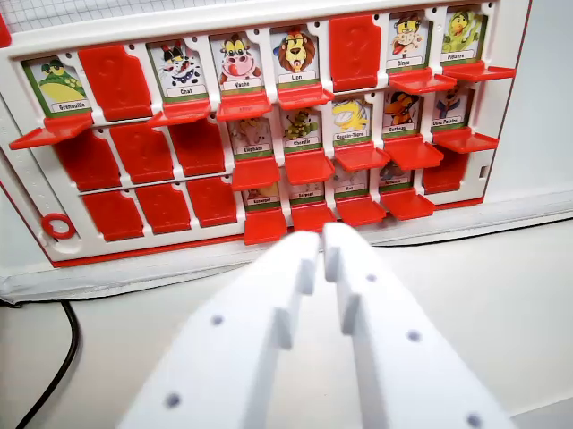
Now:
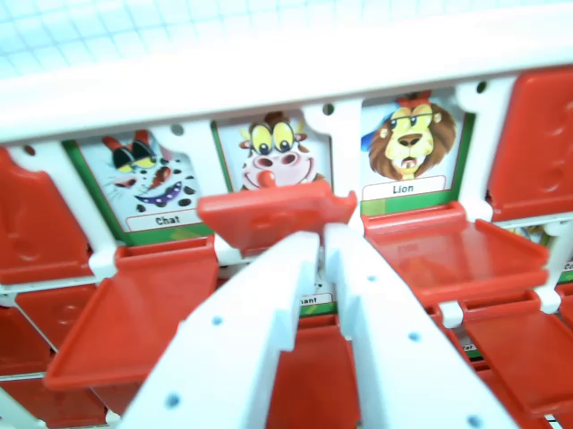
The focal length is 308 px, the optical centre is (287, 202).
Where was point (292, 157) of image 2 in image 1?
[244, 58]
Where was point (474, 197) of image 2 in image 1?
[325, 79]
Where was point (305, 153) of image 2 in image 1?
[250, 56]
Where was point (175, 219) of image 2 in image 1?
[190, 90]
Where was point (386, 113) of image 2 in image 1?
[283, 37]
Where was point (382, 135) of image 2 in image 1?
[283, 48]
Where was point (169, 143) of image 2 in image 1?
[191, 46]
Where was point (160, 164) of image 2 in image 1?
[184, 59]
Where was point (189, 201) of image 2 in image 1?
[196, 80]
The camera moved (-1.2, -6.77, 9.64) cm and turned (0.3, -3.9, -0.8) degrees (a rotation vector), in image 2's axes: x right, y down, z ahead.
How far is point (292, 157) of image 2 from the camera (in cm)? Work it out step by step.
In image 1: (244, 58)
Lens distortion: small
Corrected for the turn = (244, 58) rotated by (-0.3, 3.9, 0.8) degrees = (267, 61)
Disparity in y = 61 - 157 = -96 px
Pixels from centre = 61 - 202 = -141 px
Depth = (focal length * move down - pixels from centre * move ahead) / disparity = (308 * (-6.77) - (-141) * 9.64) / (-96) = (-2085.16 - (-1359.24)) / (-96) = -725.92 / (-96) = 7.6 cm
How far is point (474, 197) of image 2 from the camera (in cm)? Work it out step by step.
In image 1: (325, 79)
Lens distortion: small
Corrected for the turn = (325, 79) rotated by (-0.3, 3.9, 0.8) degrees = (348, 80)
Disparity in x = 348 - 474 = -126 px
Pixels from centre = 348 - 287 = 61 px
Depth = (focal length * move right - pixels from centre * move ahead) / disparity = (308 * (-1.2) - 61 * 9.64) / (-126) = (-369.6 - 588.04) / (-126) = -957.64 / (-126) = 7.6 cm
